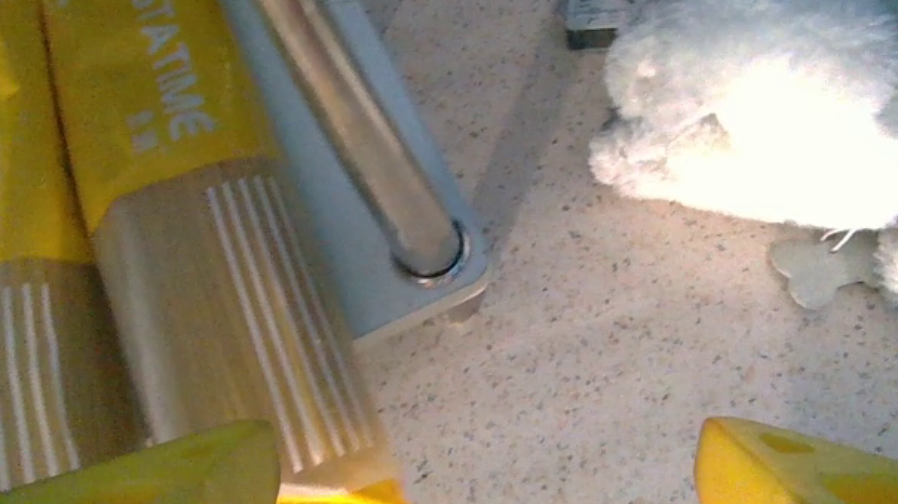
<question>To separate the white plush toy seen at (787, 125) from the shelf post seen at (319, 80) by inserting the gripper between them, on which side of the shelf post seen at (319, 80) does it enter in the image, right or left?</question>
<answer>Right</answer>
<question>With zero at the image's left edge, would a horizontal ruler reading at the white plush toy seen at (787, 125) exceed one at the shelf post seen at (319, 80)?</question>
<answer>Yes</answer>
